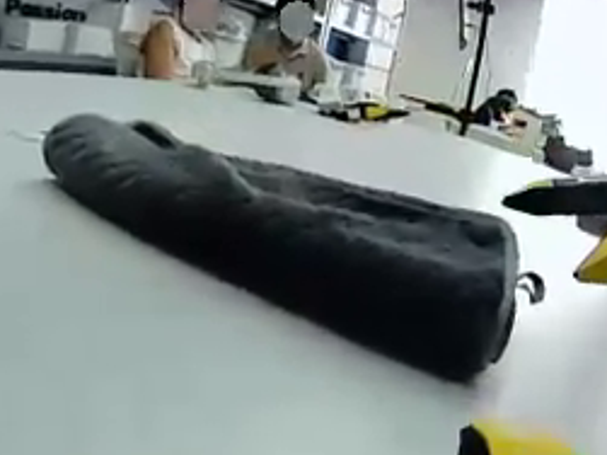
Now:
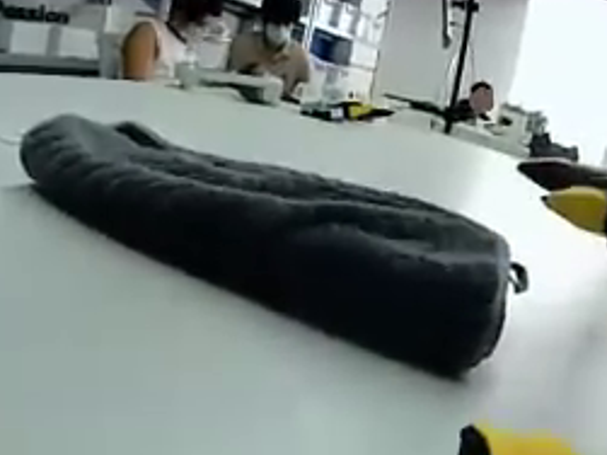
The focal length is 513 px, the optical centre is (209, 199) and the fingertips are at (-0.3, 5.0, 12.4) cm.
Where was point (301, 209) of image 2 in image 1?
[313, 210]
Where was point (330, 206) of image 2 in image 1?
[342, 208]
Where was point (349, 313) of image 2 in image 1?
[360, 316]
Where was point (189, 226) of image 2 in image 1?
[204, 225]
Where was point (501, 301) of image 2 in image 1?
[510, 306]
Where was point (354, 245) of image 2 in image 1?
[365, 247]
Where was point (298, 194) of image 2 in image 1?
[310, 196]
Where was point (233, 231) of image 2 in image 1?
[247, 231]
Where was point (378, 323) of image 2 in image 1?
[391, 325]
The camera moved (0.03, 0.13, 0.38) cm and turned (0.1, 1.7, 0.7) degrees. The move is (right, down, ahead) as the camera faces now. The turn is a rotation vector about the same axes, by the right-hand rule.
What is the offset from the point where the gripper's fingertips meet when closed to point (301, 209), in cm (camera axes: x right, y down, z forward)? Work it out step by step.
Same point in image 1: (313, 210)
Lens distortion: small
With the camera's turn undone = (313, 210) rotated by (-0.1, -1.7, -0.7) degrees = (297, 210)
Shift in x = 297 - 301 = -4 px, too small to triangulate
Depth ≈ 27.7 cm
Right of the camera = (x - centre x) × depth / focal length = (301 - 209) × 27.7 / 513 = 5.0 cm
Down from the camera = (y - centre y) × depth / focal length = (209 - 199) × 27.7 / 513 = 0.5 cm
From the fingertips = (right, down, depth) - fingertips = (5.0, 0.5, 27.7) - (-0.3, 5.0, 12.4) = (5.3, -4.5, 15.3) cm
If I closed now, would that point be between the fingertips? no
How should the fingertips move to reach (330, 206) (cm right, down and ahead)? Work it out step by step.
Same point in image 1: (342, 208)
Lens distortion: small
With the camera's turn undone = (342, 208) rotated by (-0.1, -1.7, -0.7) degrees = (326, 207)
Shift in x = 326 - 330 = -4 px, too small to triangulate
Depth ≈ 27.9 cm
Right of the camera = (x - centre x) × depth / focal length = (330 - 209) × 27.9 / 513 = 6.6 cm
Down from the camera = (y - centre y) × depth / focal length = (206 - 199) × 27.9 / 513 = 0.4 cm
From the fingertips = (right, down, depth) - fingertips = (6.6, 0.4, 27.9) - (-0.3, 5.0, 12.4) = (6.9, -4.6, 15.5) cm
If I closed now, would that point be between the fingertips? no
